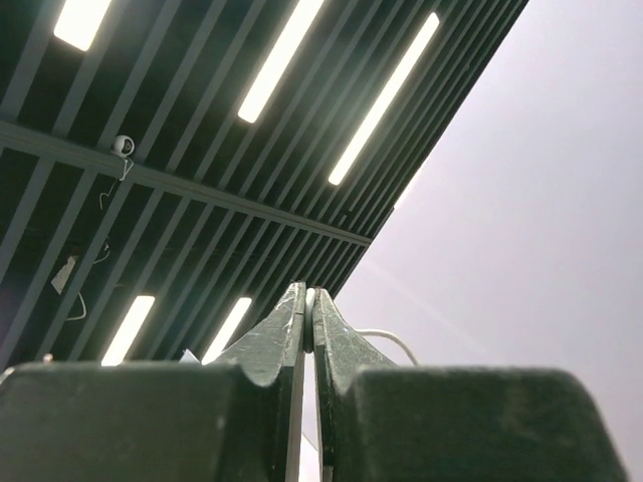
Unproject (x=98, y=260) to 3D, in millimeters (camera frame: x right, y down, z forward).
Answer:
(-910, 67, 1660)

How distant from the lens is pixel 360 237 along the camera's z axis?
9.777 feet

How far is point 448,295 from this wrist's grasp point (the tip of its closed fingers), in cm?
63.0

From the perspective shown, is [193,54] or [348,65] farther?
[348,65]

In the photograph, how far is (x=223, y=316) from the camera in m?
2.39

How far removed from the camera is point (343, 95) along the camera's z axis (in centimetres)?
209.7

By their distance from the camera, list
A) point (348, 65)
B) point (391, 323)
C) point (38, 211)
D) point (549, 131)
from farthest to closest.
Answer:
point (348, 65), point (38, 211), point (391, 323), point (549, 131)

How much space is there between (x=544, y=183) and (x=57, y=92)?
1.39 metres

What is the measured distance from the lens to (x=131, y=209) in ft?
5.35

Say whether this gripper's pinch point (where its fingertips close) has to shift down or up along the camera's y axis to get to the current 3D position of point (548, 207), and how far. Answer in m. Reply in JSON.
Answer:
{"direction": "up", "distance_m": 0.080}

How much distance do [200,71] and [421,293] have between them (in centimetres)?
127.6

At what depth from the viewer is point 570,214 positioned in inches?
24.98

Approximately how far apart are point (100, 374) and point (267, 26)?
1.88m

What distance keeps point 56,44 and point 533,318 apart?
1.44m

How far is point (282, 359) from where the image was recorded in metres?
0.08

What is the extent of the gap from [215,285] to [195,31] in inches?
53.00

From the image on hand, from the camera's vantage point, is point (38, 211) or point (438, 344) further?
point (38, 211)

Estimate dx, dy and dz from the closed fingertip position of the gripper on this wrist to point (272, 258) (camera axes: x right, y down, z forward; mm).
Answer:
(-252, 68, 2306)

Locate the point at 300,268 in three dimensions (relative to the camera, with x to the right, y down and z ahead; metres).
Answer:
(-0.086, 0.163, 2.699)

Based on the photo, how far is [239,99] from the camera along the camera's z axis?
5.531 feet

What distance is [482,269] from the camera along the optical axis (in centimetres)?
69.7

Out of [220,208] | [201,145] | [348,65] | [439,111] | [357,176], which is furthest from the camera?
[439,111]

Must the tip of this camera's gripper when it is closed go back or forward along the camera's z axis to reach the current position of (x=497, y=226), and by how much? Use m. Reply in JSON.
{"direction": "forward", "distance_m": 0.541}

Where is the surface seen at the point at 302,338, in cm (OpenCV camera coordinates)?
(-0.3, 2.3, 9.6)

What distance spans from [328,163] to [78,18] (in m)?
1.45

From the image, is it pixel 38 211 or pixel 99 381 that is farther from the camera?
pixel 38 211

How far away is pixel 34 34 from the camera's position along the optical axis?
3.574 feet
